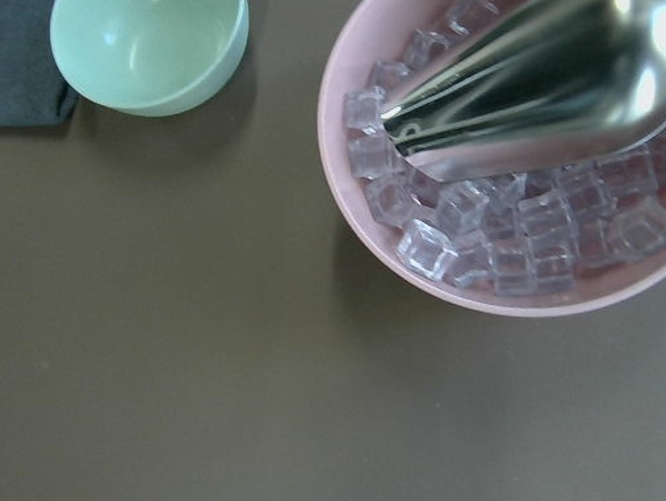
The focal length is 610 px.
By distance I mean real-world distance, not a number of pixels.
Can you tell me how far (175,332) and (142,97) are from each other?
0.163 meters

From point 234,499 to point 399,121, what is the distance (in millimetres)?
247

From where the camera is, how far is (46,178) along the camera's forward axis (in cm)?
44.9

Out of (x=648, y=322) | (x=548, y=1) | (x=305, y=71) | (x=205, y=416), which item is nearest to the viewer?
(x=548, y=1)

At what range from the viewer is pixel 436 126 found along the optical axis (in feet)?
1.016

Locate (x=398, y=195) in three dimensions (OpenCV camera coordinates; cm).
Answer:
(3.6, -3.0, 33.3)

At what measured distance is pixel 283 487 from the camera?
1.221 ft

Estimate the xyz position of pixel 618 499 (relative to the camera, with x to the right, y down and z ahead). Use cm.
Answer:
(15.8, 13.7, 33.4)

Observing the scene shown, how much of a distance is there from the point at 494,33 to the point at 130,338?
0.967 ft

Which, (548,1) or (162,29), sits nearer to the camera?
(548,1)

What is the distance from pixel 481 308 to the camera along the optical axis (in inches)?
11.01

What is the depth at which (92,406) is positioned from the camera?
407 mm

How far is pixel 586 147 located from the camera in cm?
29.1

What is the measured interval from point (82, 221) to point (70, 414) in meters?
0.132

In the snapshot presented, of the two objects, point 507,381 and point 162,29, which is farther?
point 162,29

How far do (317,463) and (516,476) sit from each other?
0.384 ft

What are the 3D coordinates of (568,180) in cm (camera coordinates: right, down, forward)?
(12.3, -3.6, 31.4)

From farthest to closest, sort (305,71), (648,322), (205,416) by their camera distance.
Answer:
(305,71)
(205,416)
(648,322)

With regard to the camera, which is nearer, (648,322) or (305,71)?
(648,322)

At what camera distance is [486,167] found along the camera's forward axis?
0.312 metres

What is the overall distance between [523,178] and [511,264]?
0.046m

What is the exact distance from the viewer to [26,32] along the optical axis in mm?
470

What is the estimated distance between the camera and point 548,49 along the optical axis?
0.919ft
